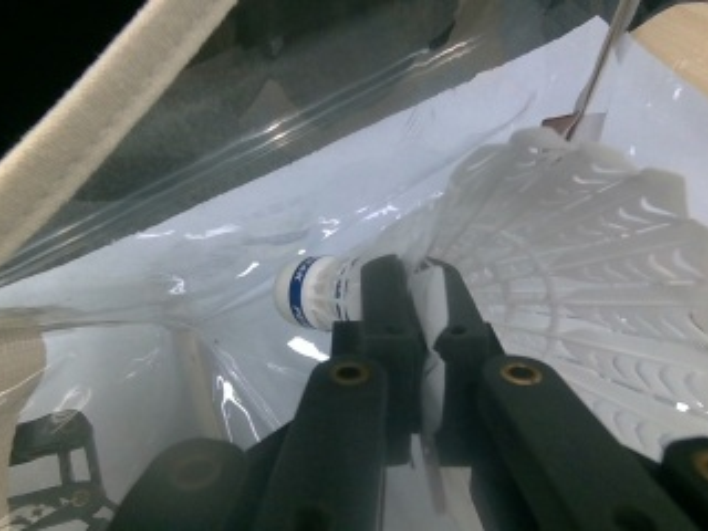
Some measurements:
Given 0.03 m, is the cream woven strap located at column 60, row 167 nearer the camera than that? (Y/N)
N.
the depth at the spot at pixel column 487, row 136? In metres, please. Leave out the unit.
0.306
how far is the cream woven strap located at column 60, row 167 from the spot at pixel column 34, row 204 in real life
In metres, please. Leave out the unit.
0.007
